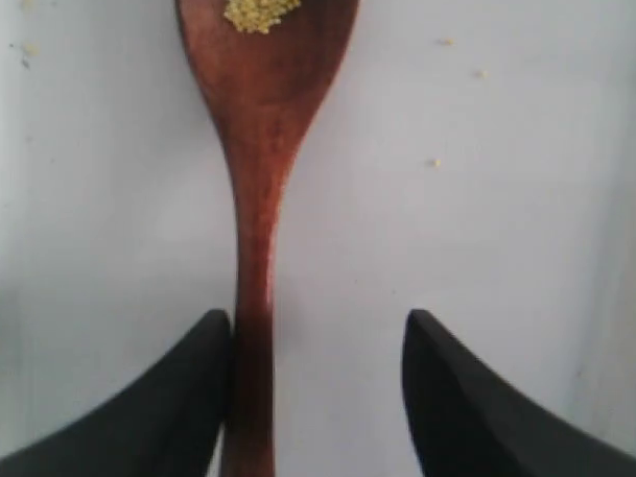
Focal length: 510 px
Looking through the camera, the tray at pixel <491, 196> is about 5.6 in away.
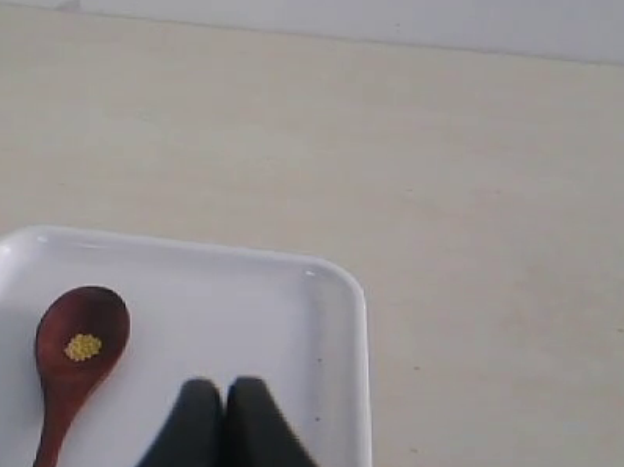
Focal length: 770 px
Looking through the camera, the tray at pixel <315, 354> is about 14.6 in away.
